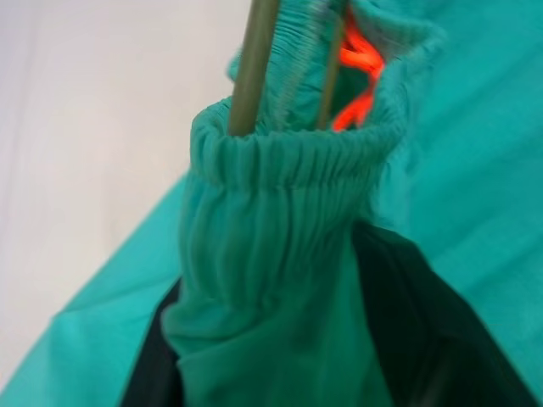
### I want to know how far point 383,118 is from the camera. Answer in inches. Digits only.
3.7

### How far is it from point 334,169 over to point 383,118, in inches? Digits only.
1.3

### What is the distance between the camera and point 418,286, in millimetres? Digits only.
67

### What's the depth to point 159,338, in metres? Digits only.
0.061

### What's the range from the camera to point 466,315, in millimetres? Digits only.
65

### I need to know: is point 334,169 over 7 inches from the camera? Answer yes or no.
No.

